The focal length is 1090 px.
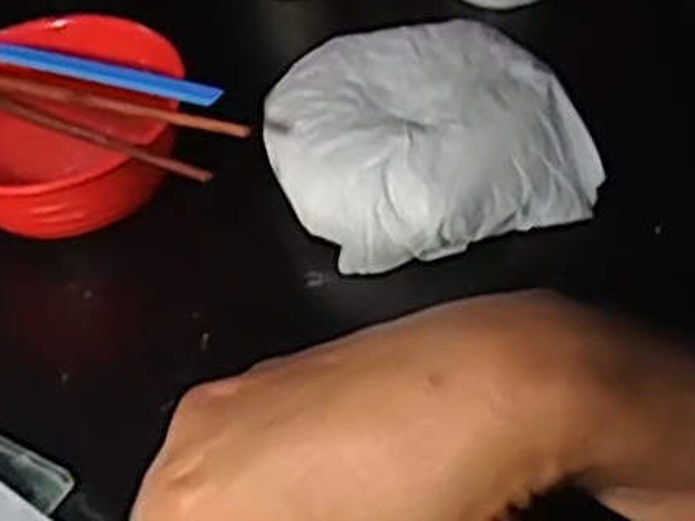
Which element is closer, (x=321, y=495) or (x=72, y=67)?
(x=321, y=495)

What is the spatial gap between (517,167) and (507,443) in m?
0.201

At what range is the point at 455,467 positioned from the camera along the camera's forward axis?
9.60 inches

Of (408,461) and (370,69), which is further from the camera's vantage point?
(370,69)

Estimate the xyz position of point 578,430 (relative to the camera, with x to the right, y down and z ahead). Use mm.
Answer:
(51, 38, 241)

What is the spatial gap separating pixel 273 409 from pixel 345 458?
0.026 meters

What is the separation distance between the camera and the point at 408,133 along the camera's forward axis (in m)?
0.421

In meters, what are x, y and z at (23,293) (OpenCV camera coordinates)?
(-0.141, 0.014, 0.480)

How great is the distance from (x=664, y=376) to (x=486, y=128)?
188 millimetres

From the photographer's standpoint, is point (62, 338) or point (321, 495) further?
point (62, 338)

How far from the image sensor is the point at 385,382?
254 mm

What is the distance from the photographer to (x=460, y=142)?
0.417 metres

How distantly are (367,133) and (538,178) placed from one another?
7.1 centimetres

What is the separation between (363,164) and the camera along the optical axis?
1.381 ft

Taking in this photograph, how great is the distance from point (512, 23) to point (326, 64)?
37.5 cm

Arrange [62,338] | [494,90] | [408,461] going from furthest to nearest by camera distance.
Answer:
[62,338], [494,90], [408,461]

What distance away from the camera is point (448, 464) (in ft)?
0.801

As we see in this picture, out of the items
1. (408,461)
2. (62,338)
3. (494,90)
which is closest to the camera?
(408,461)

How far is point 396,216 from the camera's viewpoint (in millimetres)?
414

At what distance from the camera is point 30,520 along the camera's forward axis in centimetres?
35.9

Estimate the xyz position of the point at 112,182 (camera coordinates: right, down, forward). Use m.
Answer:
(-0.092, -0.031, 0.428)

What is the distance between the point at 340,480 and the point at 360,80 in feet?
0.803

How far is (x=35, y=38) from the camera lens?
0.461 m
